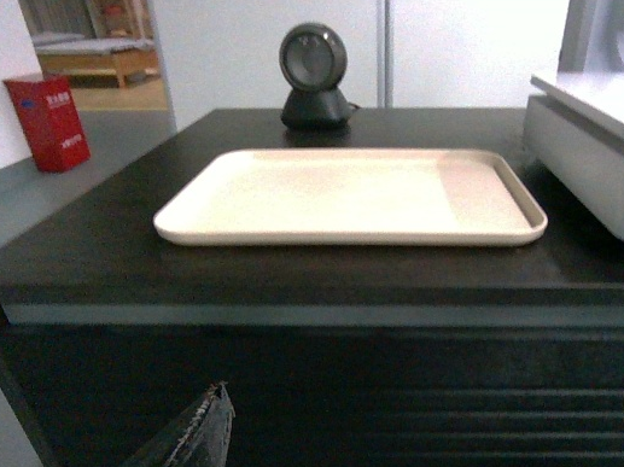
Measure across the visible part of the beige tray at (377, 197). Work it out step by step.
Real size ≈ 31.3 cm
Edges: (174, 197), (531, 197)
Size in the image = 531 - 174 = 357 px
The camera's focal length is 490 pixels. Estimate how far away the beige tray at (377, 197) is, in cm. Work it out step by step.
Depth = focal length * real size / size in the image = 490 * 31.3 / 357 = 43.0 cm
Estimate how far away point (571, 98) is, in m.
0.418
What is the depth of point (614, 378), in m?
0.347
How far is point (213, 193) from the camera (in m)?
0.471
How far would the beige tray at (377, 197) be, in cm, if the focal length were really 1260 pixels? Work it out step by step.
Depth = focal length * real size / size in the image = 1260 * 31.3 / 357 = 110.5 cm
